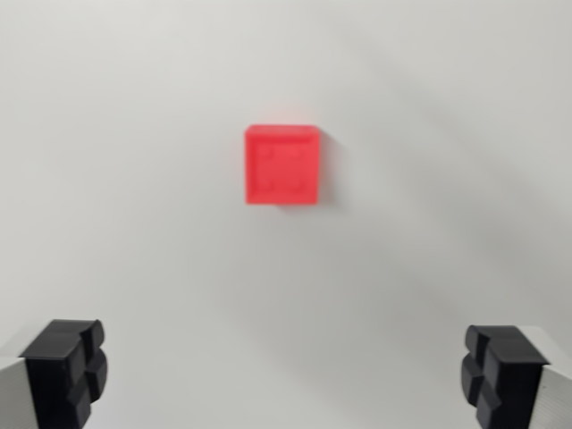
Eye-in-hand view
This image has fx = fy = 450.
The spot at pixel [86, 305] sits 40.6 cm from the camera.
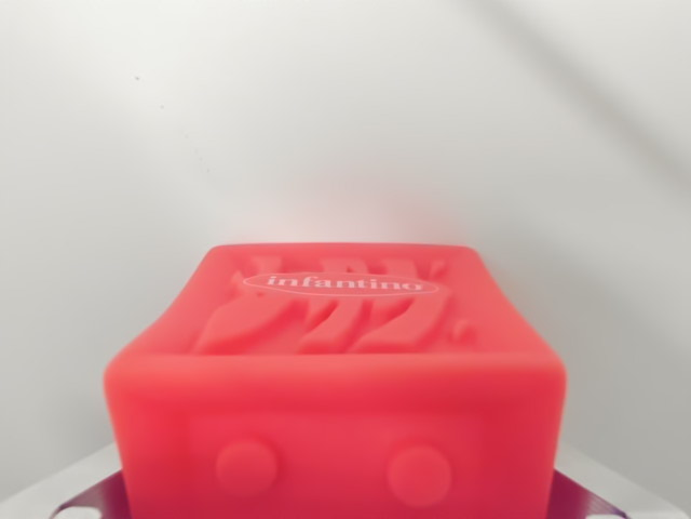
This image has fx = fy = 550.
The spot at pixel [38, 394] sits 11.4 cm from the camera.
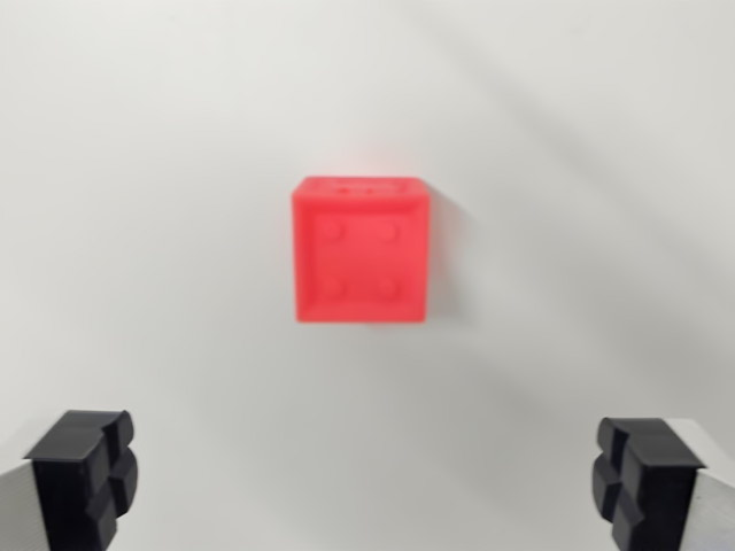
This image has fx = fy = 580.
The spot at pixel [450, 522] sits 31.4 cm from the camera.
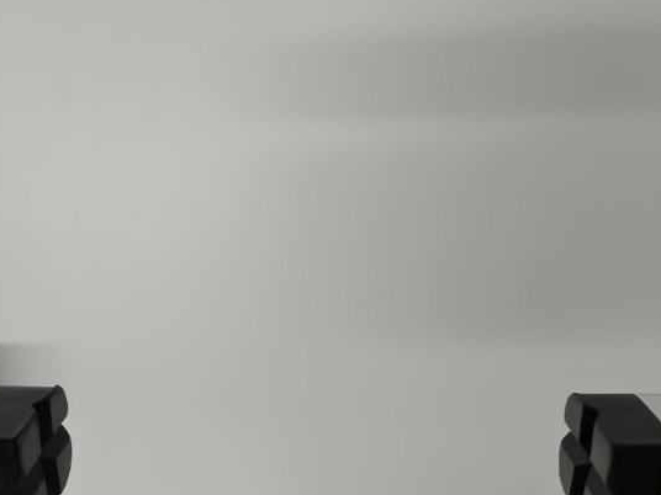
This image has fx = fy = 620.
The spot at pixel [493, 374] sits 45.2 cm from the camera.
